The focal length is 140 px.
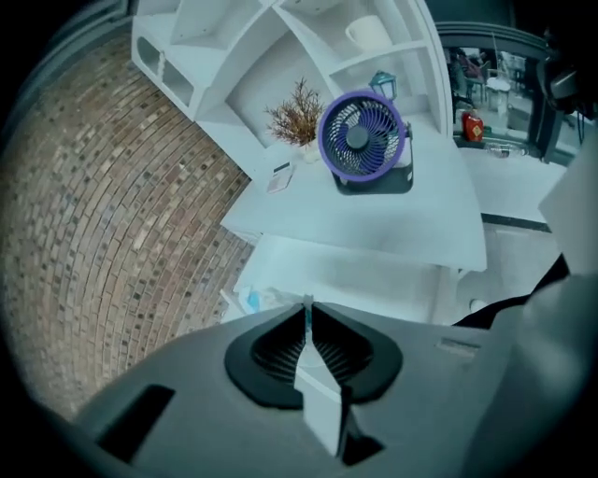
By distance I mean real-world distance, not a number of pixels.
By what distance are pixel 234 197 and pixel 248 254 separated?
432mm

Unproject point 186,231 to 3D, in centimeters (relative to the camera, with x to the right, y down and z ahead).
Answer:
(-69.2, -3.3, 70.3)

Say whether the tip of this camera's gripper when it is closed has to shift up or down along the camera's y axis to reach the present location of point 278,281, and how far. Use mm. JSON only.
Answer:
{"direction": "down", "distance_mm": 96}

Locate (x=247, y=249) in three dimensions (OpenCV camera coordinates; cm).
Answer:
(-41.9, 9.2, 102.5)

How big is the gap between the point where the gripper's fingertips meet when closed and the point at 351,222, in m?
0.21

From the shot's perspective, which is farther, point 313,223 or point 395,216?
point 313,223

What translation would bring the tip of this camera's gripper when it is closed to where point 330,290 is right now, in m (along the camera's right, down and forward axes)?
(0.065, 0.087, 0.244)

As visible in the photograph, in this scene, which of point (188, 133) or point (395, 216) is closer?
point (395, 216)

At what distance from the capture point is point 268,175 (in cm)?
71.3

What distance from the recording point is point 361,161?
0.22 meters

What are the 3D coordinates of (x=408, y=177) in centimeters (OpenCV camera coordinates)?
(21.4, -12.1, 23.3)

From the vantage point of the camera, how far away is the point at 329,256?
1.356ft

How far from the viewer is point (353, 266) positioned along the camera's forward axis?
1.164ft

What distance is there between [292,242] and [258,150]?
2.393ft

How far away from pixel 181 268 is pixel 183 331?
0.47 meters

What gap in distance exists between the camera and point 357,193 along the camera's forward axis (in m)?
0.31

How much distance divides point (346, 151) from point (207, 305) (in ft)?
3.75

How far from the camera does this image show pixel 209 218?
31.58 inches

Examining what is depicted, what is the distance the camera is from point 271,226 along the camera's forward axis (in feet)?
1.43

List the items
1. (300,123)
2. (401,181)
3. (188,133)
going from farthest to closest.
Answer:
1. (188,133)
2. (300,123)
3. (401,181)

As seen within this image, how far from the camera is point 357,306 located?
0.29m

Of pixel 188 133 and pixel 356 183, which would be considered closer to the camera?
pixel 356 183

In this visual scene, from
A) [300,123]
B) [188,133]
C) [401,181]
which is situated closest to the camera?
[401,181]

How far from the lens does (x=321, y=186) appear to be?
15.89 inches

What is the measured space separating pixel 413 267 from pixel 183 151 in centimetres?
116.9

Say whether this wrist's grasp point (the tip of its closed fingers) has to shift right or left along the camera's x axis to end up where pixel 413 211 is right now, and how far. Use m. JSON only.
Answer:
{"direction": "right", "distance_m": 0.193}

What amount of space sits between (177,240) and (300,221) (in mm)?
786
